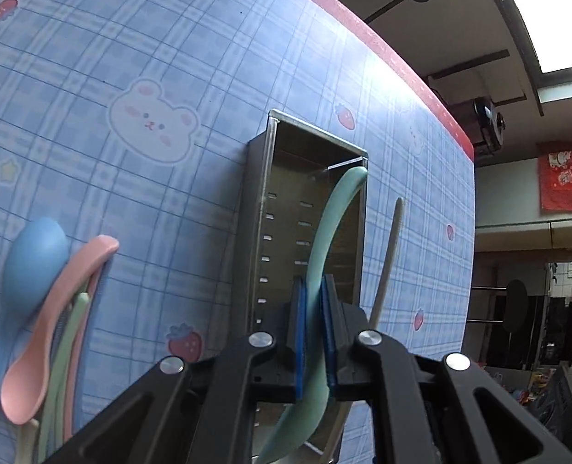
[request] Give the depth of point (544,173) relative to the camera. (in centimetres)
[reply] About 113.8 centimetres
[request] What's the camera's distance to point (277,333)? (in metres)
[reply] About 0.086 metres
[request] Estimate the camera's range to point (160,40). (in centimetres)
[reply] About 16.8 centimetres
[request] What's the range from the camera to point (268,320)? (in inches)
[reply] About 3.7 inches
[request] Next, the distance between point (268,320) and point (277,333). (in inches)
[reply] About 0.3 inches
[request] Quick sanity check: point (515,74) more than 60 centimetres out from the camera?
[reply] Yes
